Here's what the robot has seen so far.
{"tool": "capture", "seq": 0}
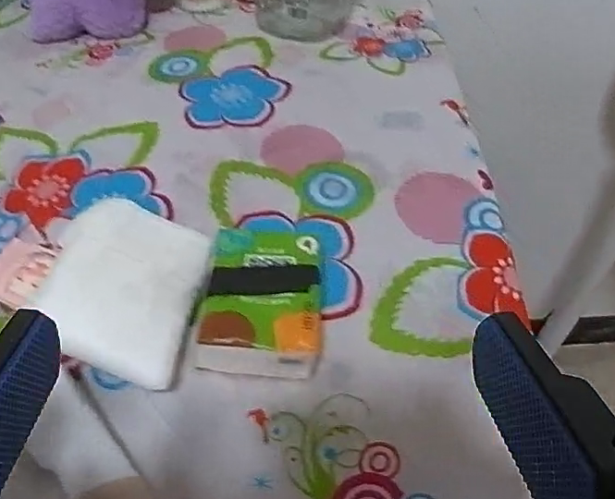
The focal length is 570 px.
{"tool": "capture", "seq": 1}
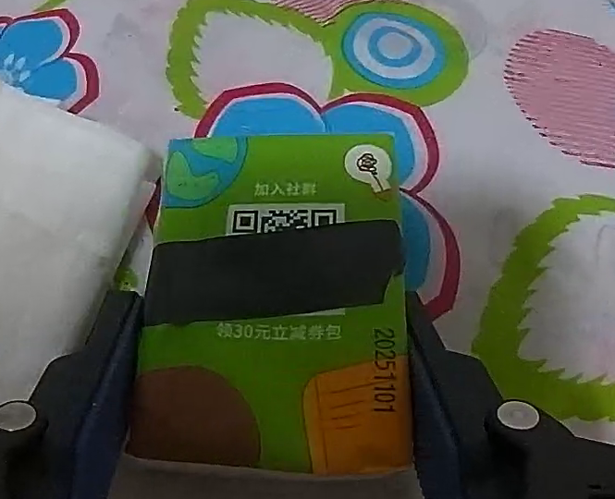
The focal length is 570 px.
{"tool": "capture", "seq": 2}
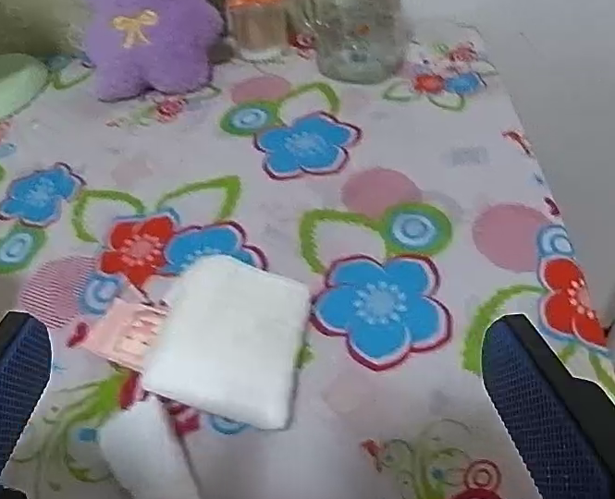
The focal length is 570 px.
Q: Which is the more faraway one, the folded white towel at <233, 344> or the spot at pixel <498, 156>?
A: spot at pixel <498, 156>
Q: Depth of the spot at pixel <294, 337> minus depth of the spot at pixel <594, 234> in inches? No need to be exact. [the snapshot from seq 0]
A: -24
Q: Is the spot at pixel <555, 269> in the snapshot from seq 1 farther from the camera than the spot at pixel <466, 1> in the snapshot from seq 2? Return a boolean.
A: False
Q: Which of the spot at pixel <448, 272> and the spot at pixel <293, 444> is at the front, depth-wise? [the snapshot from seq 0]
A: spot at pixel <293, 444>
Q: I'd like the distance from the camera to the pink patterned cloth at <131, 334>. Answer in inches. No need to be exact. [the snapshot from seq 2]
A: 12
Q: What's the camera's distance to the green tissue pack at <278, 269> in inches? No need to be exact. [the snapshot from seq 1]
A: 4
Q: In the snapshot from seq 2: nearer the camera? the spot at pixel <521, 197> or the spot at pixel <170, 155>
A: spot at pixel <521, 197>
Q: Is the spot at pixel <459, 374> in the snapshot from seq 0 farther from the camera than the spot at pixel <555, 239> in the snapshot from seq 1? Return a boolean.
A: True
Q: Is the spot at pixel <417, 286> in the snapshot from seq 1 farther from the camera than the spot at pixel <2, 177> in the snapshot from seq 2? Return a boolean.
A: False
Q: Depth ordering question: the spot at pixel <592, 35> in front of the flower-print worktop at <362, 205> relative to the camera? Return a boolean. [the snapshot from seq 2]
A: False
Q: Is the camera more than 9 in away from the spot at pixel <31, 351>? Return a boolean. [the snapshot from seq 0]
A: False
